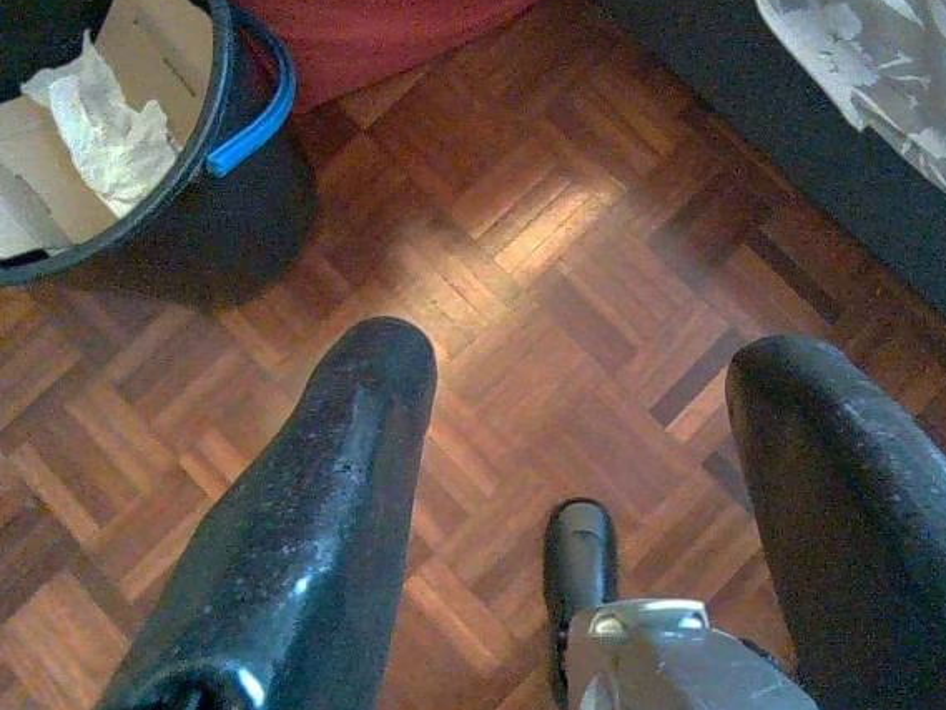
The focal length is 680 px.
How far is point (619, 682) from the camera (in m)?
0.338
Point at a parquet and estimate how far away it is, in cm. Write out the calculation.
Position in the image: (537, 200)
Endpoints: (401, 77), (545, 622)
Span in the image = √((545 - 401)² + (622 - 77)²) = 564 px
Physical span ≈ 57.8 cm
Depth = focal length × physical span / span in the image = 680 × 57.8 / 564 = 69.7 cm
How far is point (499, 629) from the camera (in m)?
0.647
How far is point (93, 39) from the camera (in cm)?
56.4
